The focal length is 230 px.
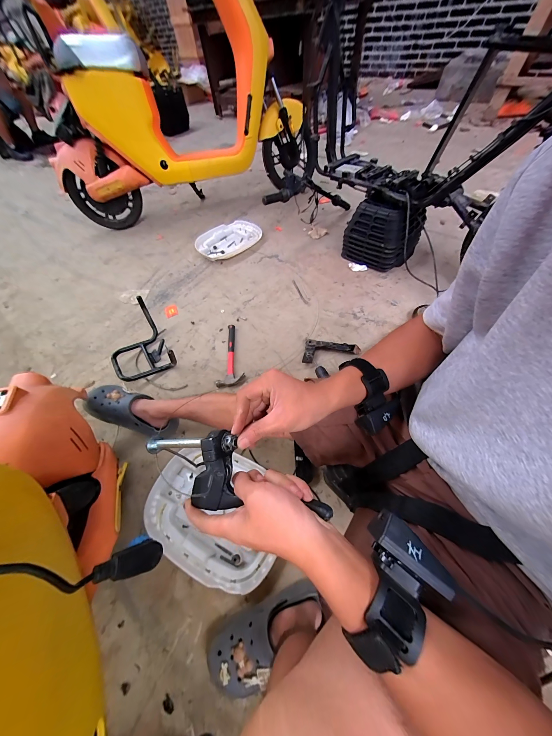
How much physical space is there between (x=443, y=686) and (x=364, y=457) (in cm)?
26.4

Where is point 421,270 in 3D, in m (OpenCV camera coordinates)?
(0.639, -0.428, 1.025)

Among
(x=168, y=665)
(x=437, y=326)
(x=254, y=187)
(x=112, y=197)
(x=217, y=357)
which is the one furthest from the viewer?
(x=254, y=187)

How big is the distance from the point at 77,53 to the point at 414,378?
174.4 centimetres

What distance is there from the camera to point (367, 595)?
177 millimetres

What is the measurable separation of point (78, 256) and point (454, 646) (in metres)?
1.876

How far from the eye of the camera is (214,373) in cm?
85.2

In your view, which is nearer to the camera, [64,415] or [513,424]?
[513,424]

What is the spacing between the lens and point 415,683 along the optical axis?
0.154 metres

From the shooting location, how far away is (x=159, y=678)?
1.552 ft

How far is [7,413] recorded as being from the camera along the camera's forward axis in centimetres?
39.5

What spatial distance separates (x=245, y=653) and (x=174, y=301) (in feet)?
3.696

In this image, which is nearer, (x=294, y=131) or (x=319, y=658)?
(x=319, y=658)

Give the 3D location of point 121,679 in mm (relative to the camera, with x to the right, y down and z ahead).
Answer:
(-314, 635, 476)

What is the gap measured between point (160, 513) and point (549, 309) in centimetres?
78.7

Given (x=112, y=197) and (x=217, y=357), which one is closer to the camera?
(x=217, y=357)

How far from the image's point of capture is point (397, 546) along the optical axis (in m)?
0.202

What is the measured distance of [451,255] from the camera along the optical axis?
43.28 inches

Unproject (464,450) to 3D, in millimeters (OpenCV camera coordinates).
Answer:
(196, 85, 242)

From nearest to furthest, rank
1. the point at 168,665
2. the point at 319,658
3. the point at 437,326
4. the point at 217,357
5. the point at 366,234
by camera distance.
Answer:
1. the point at 319,658
2. the point at 437,326
3. the point at 168,665
4. the point at 217,357
5. the point at 366,234

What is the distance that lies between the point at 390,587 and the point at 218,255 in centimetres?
131.6

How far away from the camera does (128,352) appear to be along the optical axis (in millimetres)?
905

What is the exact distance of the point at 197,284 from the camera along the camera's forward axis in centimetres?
111.2
